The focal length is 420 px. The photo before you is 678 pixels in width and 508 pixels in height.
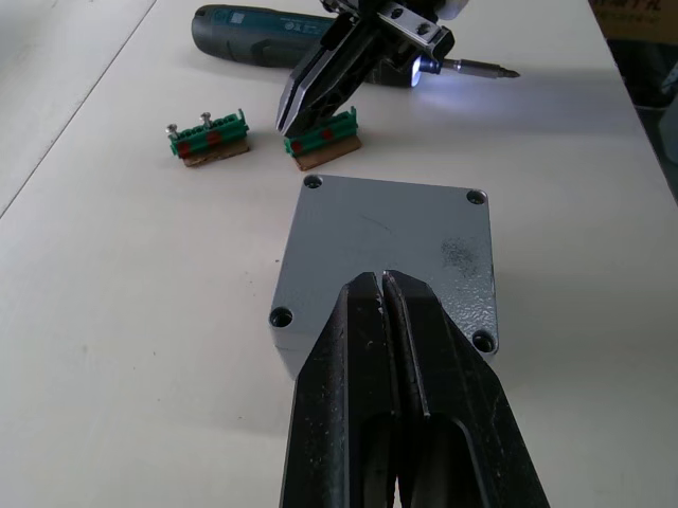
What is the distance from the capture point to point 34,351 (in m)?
0.20

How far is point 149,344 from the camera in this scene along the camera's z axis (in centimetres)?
19.5

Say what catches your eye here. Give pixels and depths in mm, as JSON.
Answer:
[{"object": "lid", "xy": [386, 248], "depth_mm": 156}, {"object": "electric screwdriver", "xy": [271, 23], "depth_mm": 291}]

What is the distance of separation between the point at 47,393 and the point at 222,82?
23.2cm

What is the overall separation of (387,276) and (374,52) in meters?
0.18

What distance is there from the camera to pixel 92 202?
9.73 inches

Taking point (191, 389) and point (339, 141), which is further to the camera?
point (339, 141)

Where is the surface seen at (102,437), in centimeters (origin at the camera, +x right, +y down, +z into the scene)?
(-10.0, 7.7, 17.2)

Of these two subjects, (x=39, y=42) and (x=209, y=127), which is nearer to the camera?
(x=209, y=127)

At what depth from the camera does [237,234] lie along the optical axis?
0.761 feet

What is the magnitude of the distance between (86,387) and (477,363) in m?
0.18

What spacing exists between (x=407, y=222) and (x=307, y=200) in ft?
0.13

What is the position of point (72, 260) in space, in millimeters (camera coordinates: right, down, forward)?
(-145, 4, 224)

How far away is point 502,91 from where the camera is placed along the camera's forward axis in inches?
11.75

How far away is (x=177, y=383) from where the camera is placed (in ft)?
0.61

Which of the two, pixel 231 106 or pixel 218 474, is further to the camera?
pixel 231 106

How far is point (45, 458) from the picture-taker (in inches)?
6.62

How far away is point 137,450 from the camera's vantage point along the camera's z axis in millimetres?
169
